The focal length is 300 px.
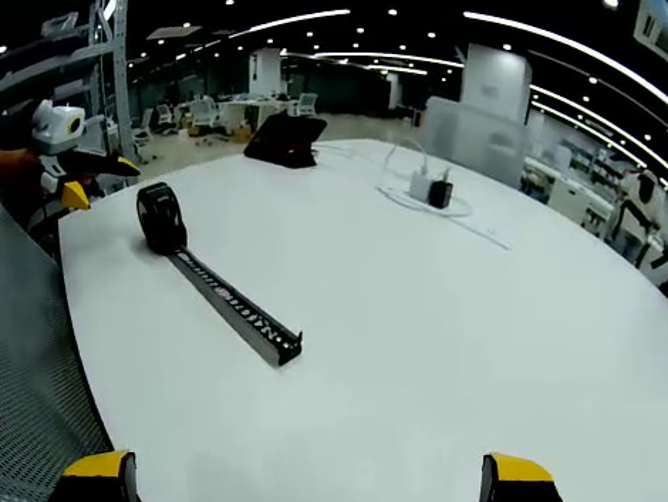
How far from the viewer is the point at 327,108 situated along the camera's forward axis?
5.235 metres

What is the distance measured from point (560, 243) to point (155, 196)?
74.2 cm

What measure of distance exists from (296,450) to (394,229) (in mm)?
335

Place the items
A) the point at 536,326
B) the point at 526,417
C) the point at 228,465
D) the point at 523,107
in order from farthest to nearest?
the point at 523,107
the point at 536,326
the point at 526,417
the point at 228,465

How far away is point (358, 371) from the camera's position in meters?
0.226

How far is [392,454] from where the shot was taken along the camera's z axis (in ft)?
0.552

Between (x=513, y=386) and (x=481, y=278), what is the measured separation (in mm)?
165

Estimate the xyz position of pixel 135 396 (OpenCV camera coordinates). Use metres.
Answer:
(-0.155, 0.107, 0.177)

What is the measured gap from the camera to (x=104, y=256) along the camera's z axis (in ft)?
1.091

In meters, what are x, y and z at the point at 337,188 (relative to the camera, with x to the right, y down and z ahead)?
(0.008, -0.117, 0.557)

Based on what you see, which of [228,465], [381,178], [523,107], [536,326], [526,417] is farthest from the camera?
[523,107]

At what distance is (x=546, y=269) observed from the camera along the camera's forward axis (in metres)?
0.413

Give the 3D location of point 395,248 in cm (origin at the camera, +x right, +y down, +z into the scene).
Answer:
(8.2, -0.5, 39.4)

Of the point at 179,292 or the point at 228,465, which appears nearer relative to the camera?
the point at 228,465

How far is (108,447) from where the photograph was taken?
0.137 m

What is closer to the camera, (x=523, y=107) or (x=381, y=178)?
(x=381, y=178)

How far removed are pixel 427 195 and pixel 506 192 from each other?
359 millimetres

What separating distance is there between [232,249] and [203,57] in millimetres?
5621

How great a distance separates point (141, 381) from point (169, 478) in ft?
0.290

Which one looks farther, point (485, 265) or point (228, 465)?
point (485, 265)

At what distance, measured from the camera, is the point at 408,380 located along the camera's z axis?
0.223 meters

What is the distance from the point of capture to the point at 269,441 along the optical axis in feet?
0.551

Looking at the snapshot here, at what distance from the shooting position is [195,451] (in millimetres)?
151
